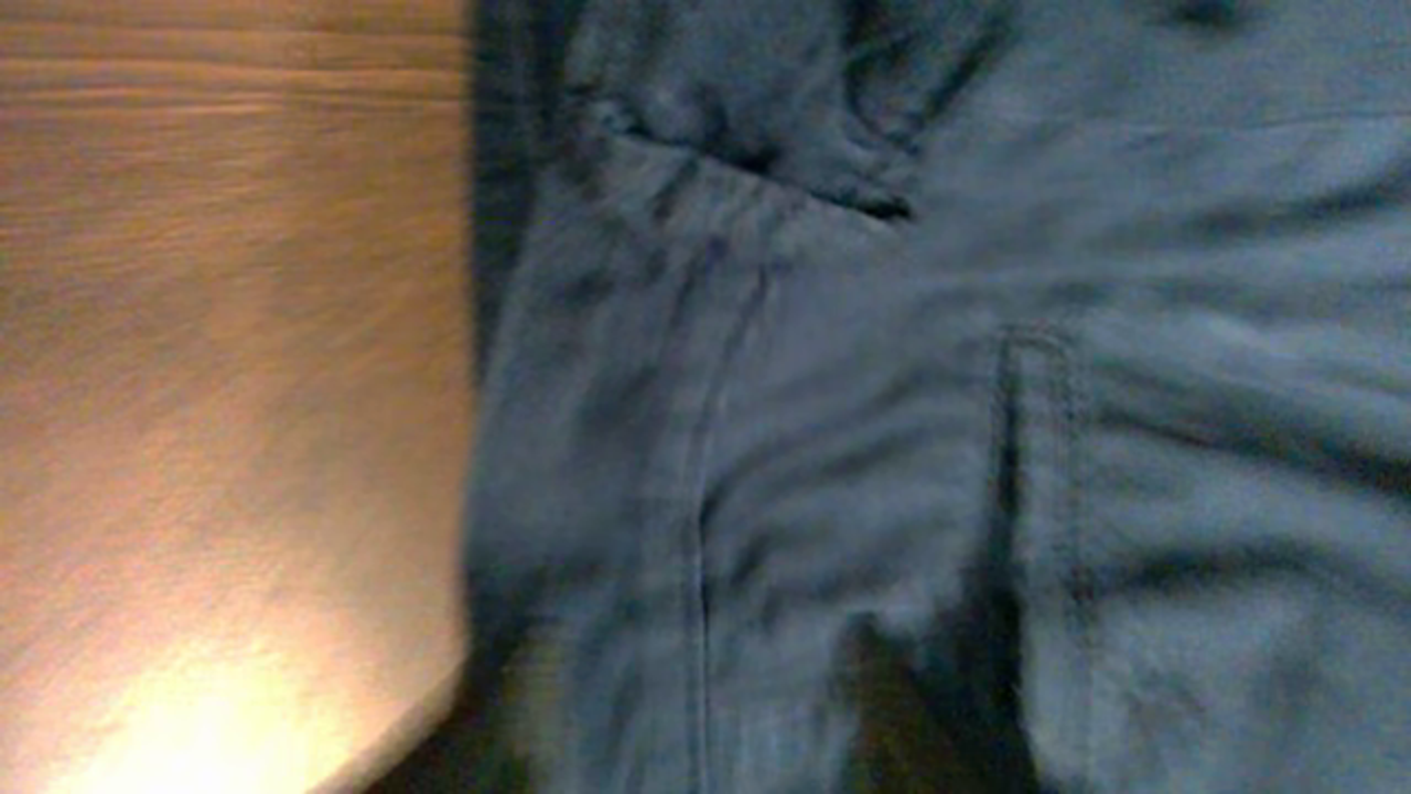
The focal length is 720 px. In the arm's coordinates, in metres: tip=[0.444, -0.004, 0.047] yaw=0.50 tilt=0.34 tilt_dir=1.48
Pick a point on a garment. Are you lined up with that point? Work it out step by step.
Garment: at (997, 422)
Going straight down, the gripper lands at: (655, 519)
Offset right in the image ≈ 0.074 m
Offset up in the image ≈ 0.017 m
Image right, in the arm's axes = (cos(yaw), sin(yaw)) = (cos(0.50), sin(0.50)) = (0.878, 0.479)
Image up, in the arm's axes = (-sin(yaw), cos(yaw)) = (-0.479, 0.878)
Move = offset right · image right + offset up · image up = 0.074 · (0.878, 0.479) + 0.017 · (-0.479, 0.878) = (0.057, 0.050) m
Target = tip + move = (0.444, -0.004) + (0.057, 0.050) = (0.501, 0.046) m
Length of the move = √(0.057² + 0.050²) = 0.076 m
Lined up (within 0.02 m)? 0.076 ≥ 0.02, so no
